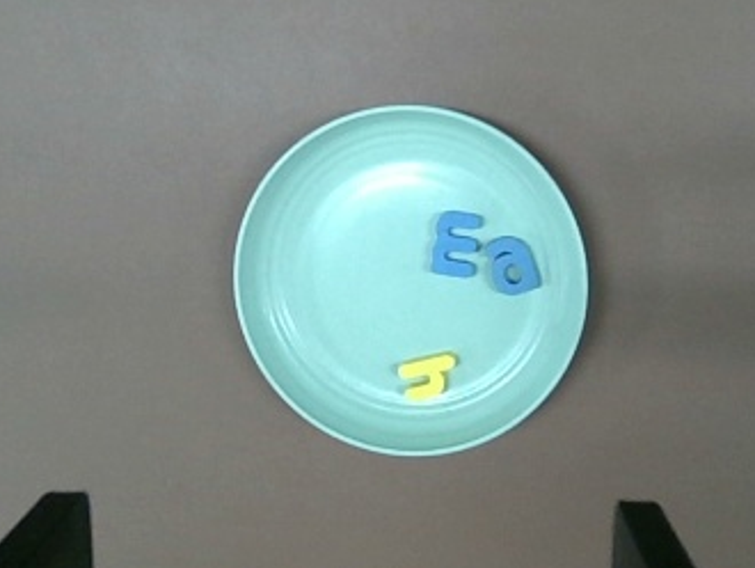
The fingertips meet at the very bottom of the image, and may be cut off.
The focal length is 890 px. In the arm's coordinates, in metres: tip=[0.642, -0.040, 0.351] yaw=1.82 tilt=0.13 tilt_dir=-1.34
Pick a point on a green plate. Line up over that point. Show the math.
Green plate: at (321, 335)
Where the gripper would land: (474, 264)
Offset right in the image: about -0.092 m
Offset up in the image: about -0.044 m
Image right, in the arm's axes = (cos(yaw), sin(yaw)) = (cos(1.82), sin(1.82)) = (-0.247, 0.969)
Image up, in the arm's axes = (-sin(yaw), cos(yaw)) = (-0.969, -0.247)
Move = offset right * image right + offset up * image up = -0.092 * (-0.247, 0.969) + (-0.044) * (-0.969, -0.247) = (0.065, -0.078) m
New position = tip + move = (0.642, -0.040) + (0.065, -0.078) = (0.707, -0.118) m
Length of the move = sqrt(0.065^2 + (-0.078)^2) = 0.102 m
Lined up already (within 0.02 m)? 0.102 >= 0.02, so no
